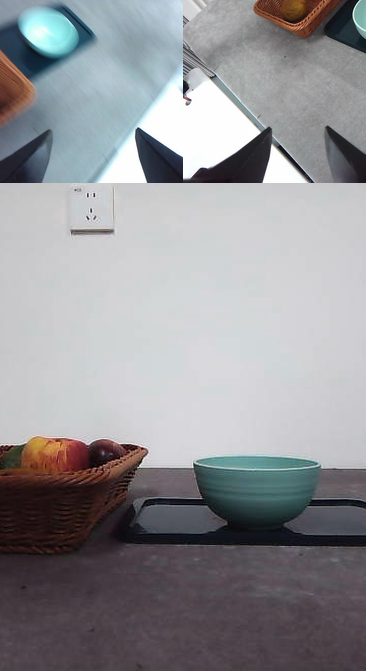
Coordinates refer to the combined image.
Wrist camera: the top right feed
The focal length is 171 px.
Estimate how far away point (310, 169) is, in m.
0.29
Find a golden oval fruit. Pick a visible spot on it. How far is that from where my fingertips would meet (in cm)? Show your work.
Where the fingertips would meet: pixel (298, 132), depth ≈ 12.3 cm
Golden oval fruit: pixel (294, 9), depth ≈ 42.5 cm
Forward = object depth - fingertip depth = 42.5 - 12.3 = 30.2 cm
Right of the fingertips ≈ -0.8 cm
Down from the fingertips ≈ -23.2 cm
Straight-line distance = sqrt(forward^2 + right^2 + down^2) = sqrt(30.2^2 + (-0.8)^2 + (-23.2)^2) = 38.1 cm
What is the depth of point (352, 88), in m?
0.33
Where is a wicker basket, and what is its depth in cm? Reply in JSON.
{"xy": [303, 26], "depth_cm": 36.7}
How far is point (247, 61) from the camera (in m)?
0.46
